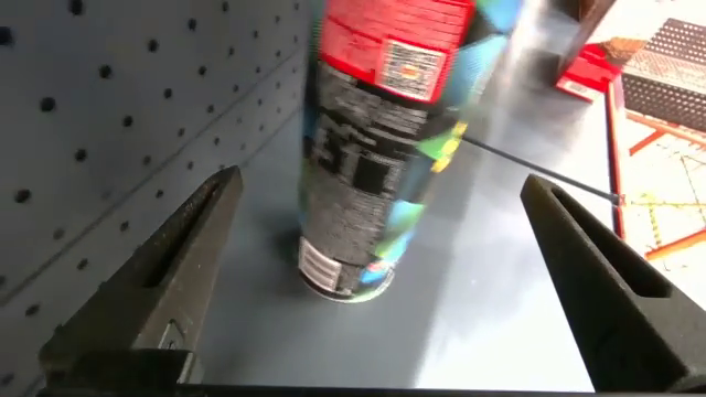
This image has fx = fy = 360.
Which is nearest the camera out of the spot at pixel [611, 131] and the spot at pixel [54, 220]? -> spot at pixel [54, 220]
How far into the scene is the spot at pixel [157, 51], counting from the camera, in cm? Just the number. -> 15.1
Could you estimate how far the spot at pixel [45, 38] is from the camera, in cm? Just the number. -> 11.0
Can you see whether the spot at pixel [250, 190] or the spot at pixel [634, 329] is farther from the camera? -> spot at pixel [250, 190]
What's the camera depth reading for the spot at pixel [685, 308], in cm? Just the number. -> 7.5
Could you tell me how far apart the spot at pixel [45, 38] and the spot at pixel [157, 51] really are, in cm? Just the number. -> 4.4
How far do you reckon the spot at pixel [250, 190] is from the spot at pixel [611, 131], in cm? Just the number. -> 37.8
